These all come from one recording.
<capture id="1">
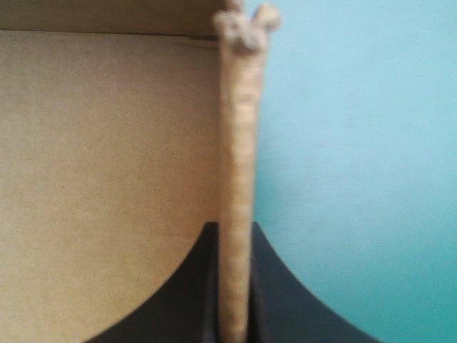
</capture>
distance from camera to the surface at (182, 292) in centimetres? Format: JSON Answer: {"value_cm": 7.7}
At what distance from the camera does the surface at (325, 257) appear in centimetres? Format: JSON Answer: {"value_cm": 25.6}
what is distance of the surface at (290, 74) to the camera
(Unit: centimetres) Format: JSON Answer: {"value_cm": 25.5}
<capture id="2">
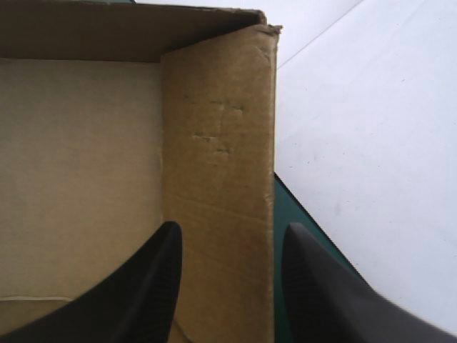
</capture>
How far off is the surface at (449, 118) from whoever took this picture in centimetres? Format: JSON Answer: {"value_cm": 28.8}
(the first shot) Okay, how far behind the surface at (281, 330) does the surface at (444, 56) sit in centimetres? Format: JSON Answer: {"value_cm": 19.0}
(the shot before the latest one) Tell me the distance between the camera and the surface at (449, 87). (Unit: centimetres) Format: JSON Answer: {"value_cm": 25.3}
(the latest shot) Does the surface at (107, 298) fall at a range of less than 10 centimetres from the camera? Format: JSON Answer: {"value": true}
